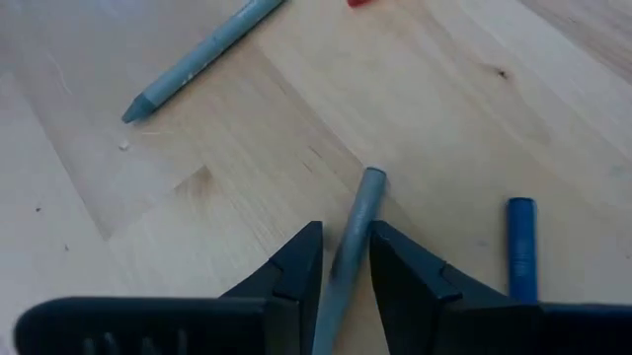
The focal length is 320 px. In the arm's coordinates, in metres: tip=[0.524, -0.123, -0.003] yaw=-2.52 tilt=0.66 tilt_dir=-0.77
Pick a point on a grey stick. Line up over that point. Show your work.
Grey stick: pixel (350, 252)
Going straight down, the gripper lands at: (348, 236)
Error right in the picture ≈ 0.000 m
Error up in the picture ≈ -0.006 m
Picture right, in the arm's axes = (cos(yaw), sin(yaw)) = (cos(-2.52), sin(-2.52)) = (-0.813, -0.582)
Picture up, in the arm's axes = (-sin(yaw), cos(yaw)) = (0.582, -0.813)
Move = error right × picture right + error up × picture up = 0.000 × (-0.813, -0.582) + (-0.006) × (0.582, -0.813) = (-0.003, 0.005) m
Target = tip + move = (0.524, -0.123) + (-0.003, 0.005) = (0.521, -0.118) m
Length of the move = √((-0.003)² + 0.005²) = 0.006 m
Already lined up (within 0.02 m)? 0.006 < 0.02, so yes
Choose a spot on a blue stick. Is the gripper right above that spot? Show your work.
Blue stick: pixel (520, 206)
Going straight down, the gripper lands at: (348, 236)
Error right in the picture ≈ 0.053 m
Error up in the picture ≈ 0.007 m
Picture right, in the arm's axes = (cos(yaw), sin(yaw)) = (cos(-2.52), sin(-2.52)) = (-0.813, -0.582)
Picture up, in the arm's axes = (-sin(yaw), cos(yaw)) = (0.582, -0.813)
Move = error right × picture right + error up × picture up = 0.053 × (-0.813, -0.582) + 0.007 × (0.582, -0.813) = (-0.039, -0.037) m
Target = tip + move = (0.524, -0.123) + (-0.039, -0.037) = (0.485, -0.160) m
Length of the move = √((-0.039)² + (-0.037)²) = 0.054 m
Lined up (within 0.02 m)? 0.054 ≥ 0.02, so no
